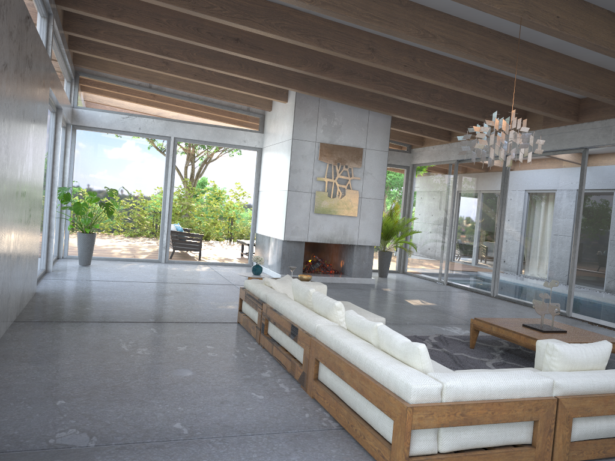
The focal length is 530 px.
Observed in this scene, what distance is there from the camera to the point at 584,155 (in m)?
8.56

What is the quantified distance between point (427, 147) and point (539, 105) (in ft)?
14.5

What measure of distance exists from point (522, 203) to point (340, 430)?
765 cm

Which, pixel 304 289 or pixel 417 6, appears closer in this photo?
pixel 304 289

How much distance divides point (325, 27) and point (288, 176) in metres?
3.54

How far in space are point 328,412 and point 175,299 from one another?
418 centimetres

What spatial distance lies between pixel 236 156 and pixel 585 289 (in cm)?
906

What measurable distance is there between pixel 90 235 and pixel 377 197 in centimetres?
551

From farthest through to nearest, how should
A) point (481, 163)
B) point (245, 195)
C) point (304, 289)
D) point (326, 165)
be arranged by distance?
point (245, 195), point (481, 163), point (326, 165), point (304, 289)

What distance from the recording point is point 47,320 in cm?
554

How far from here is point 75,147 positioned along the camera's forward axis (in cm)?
1067

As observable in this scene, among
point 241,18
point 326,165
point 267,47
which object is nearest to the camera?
point 241,18

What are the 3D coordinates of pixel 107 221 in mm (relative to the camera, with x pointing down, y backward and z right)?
(-192, -10968, -4125)

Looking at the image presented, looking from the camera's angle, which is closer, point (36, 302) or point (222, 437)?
point (222, 437)

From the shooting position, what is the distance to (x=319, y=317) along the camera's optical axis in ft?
13.6

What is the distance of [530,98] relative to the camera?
8.15 m

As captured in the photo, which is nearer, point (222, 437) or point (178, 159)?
point (222, 437)

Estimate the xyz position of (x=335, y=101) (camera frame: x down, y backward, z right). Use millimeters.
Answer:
(-2350, -9715, 509)

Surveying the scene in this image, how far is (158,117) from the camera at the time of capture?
11139 millimetres

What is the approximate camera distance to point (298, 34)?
22.4 feet

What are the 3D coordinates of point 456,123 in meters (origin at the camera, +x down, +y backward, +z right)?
(-2.10, -10.48, 2.92)

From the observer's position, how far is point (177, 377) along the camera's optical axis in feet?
13.4

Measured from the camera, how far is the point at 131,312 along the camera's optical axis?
6.25 meters
